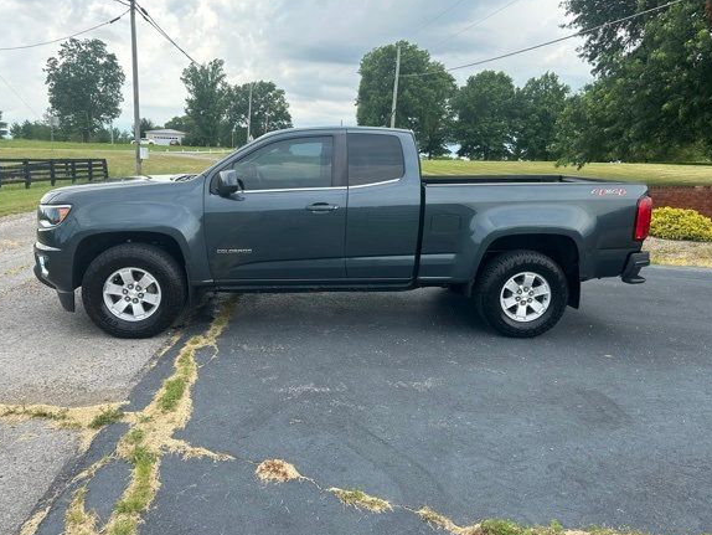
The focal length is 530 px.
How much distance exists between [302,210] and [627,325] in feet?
11.4

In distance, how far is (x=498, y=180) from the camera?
541 cm

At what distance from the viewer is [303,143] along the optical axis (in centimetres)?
466

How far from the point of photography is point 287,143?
4.62m

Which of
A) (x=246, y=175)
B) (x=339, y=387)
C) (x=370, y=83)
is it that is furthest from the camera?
(x=370, y=83)

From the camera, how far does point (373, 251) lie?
471 centimetres

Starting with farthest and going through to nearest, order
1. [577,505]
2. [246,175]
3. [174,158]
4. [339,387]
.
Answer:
[174,158] → [246,175] → [339,387] → [577,505]

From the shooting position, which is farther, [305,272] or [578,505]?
[305,272]

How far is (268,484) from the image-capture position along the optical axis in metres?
2.67

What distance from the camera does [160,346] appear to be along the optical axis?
175 inches

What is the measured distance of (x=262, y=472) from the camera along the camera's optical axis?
2.76 meters

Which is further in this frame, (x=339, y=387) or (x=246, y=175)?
(x=246, y=175)

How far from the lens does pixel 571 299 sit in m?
5.07

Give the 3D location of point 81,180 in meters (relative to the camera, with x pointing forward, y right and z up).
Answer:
(22.69, -11.97, 3.78)

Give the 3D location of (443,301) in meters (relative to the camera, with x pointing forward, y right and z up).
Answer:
(6.05, 1.00, -0.38)

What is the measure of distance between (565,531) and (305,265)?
2.92m

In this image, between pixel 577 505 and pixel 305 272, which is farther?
pixel 305 272

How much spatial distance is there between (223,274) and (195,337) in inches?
24.7

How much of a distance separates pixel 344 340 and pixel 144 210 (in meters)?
2.06

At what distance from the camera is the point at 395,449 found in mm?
3023

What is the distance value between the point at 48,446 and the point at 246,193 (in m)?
2.43

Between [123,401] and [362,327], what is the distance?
2312mm

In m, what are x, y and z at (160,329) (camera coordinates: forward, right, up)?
(4.61, -1.72, -0.55)
